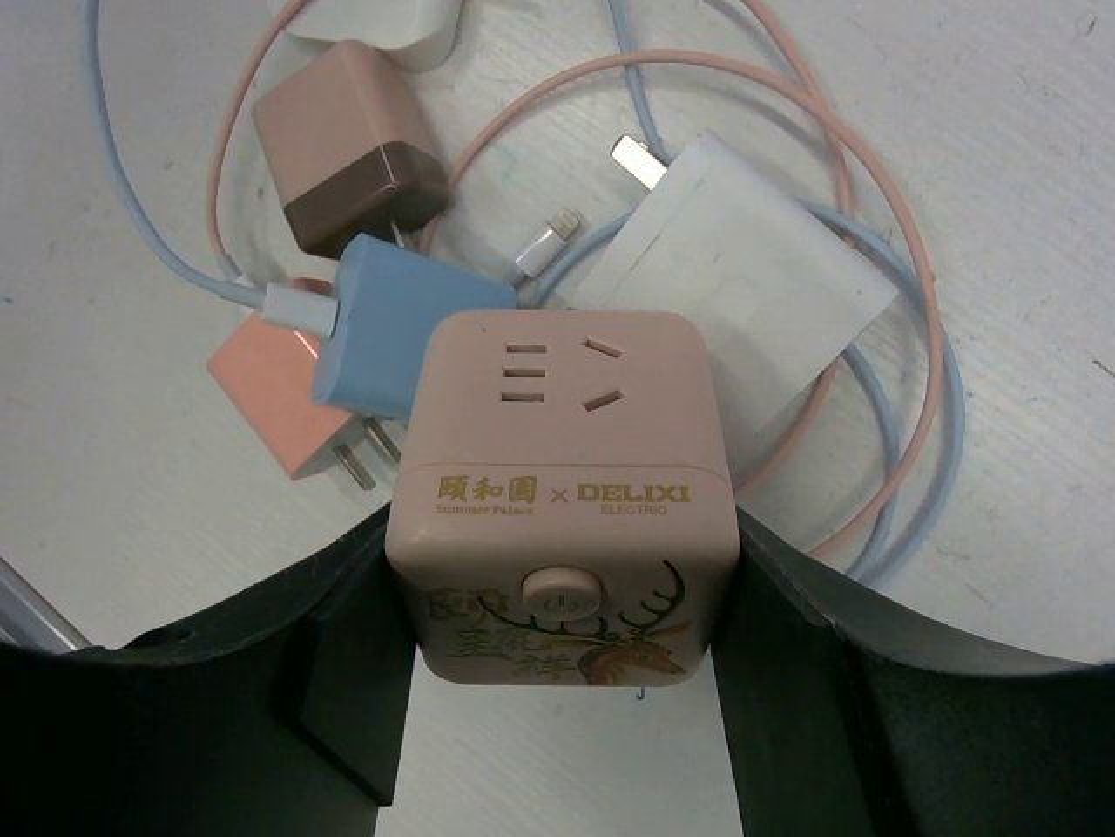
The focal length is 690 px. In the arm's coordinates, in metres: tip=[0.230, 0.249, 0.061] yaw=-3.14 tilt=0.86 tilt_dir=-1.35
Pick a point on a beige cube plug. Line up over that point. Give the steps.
Beige cube plug: at (563, 536)
Where the gripper would land: (565, 511)
Gap right in the image ≈ 0.011 m
Gap up in the image ≈ 0.003 m
Image right, in the arm's axes = (cos(yaw), sin(yaw)) = (cos(-3.14), sin(-3.14)) = (-1.000, -0.002)
Image up, in the arm's axes = (-sin(yaw), cos(yaw)) = (0.002, -1.000)
Move = gap right * image right + gap up * image up = 0.011 * (-1.000, -0.002) + 0.003 * (0.002, -1.000) = (-0.011, -0.003) m
Target = tip + move = (0.230, 0.249) + (-0.011, -0.003) = (0.219, 0.246) m
Distance to move = sqrt((-0.011)^2 + (-0.003)^2) = 0.011 m
Lined up before moving (within 0.02 m)? 0.011 < 0.02, so yes
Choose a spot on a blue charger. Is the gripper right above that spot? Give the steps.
Blue charger: at (396, 292)
Where the gripper would land: (565, 511)
Gap right in the image ≈ -0.045 m
Gap up in the image ≈ 0.050 m
Image right, in the arm's axes = (cos(yaw), sin(yaw)) = (cos(-3.14), sin(-3.14)) = (-1.000, -0.002)
Image up, in the arm's axes = (-sin(yaw), cos(yaw)) = (0.002, -1.000)
Move = gap right * image right + gap up * image up = -0.045 * (-1.000, -0.002) + 0.050 * (0.002, -1.000) = (0.045, -0.050) m
Target = tip + move = (0.230, 0.249) + (0.045, -0.050) = (0.275, 0.199) m
Distance to move = sqrt(0.045^2 + (-0.050)^2) = 0.067 m
Lined up (within 0.02 m)? 0.067 >= 0.02, so no
